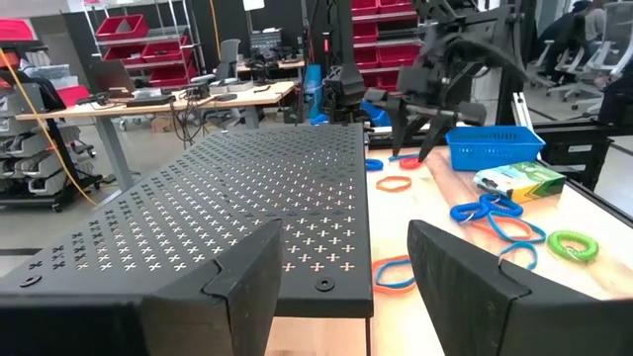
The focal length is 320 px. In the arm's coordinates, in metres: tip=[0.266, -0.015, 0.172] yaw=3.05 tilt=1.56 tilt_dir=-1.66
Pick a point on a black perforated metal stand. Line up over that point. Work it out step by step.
Black perforated metal stand: at (237, 207)
Going straight down, the gripper lands at: (357, 338)
Gap right in the image: about -0.075 m
Gap up in the image: about 0.119 m
Image right, in the arm's axes = (cos(yaw), sin(yaw)) = (cos(3.05), sin(3.05)) = (-0.996, 0.091)
Image up, in the arm's axes = (-sin(yaw), cos(yaw)) = (-0.091, -0.996)
Move = gap right * image right + gap up * image up = -0.075 * (-0.996, 0.091) + 0.119 * (-0.091, -0.996) = (0.064, -0.125) m
Target = tip + move = (0.266, -0.015) + (0.064, -0.125) = (0.330, -0.140) m
Length of the move = sqrt(0.064^2 + (-0.125)^2) = 0.140 m
Lined up before the move (within 0.02 m)? 0.140 >= 0.02, so no
